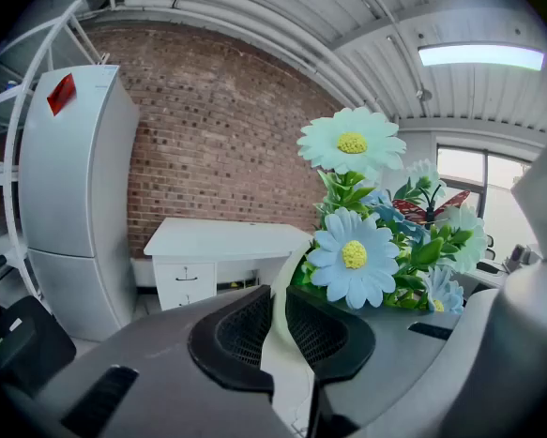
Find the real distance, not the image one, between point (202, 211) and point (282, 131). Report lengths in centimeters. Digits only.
108.1
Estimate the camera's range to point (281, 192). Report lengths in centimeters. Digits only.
147.4
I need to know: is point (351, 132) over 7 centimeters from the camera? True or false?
True
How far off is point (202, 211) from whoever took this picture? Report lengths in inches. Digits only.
44.5
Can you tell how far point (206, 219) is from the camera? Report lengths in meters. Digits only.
1.157
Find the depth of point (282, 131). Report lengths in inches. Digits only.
50.6
